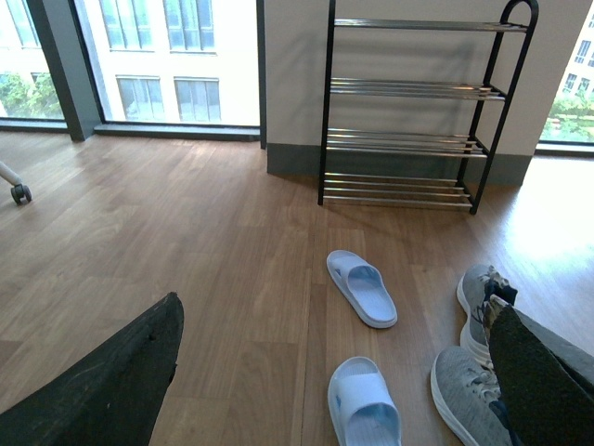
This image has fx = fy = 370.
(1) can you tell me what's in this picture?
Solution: a room with a wood-look floor where a pair of pale slippers and a pair of grey shoes lie in front of an empty black-framed rack, with windows behind and dark gripper fingers at the bottom edges.
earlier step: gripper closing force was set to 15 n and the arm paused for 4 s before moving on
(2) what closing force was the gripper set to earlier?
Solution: 15 n
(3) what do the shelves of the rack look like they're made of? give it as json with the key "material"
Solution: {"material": "metal"}
(4) Find the distance between the surface at x=280, y=381 and the camera.
Solution: around 653 millimetres
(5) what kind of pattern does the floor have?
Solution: wood grain planks
(6) Estimate how far from the lens the castor wheel located at x=19, y=192 is.
Solution: around 1227 millimetres
